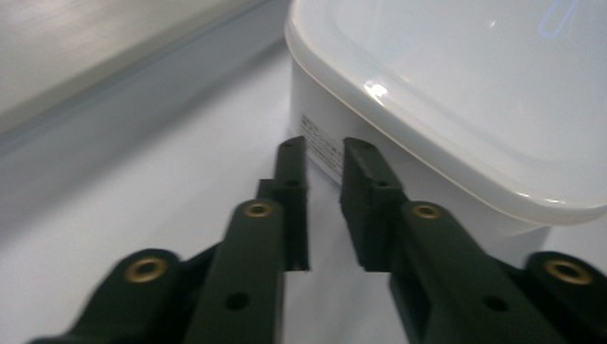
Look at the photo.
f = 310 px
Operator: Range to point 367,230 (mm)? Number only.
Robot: 84
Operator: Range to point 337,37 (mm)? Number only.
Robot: 101
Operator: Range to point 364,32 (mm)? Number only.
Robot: 103
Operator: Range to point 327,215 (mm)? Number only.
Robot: 138
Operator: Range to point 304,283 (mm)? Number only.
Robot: 123
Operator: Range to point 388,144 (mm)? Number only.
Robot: 94
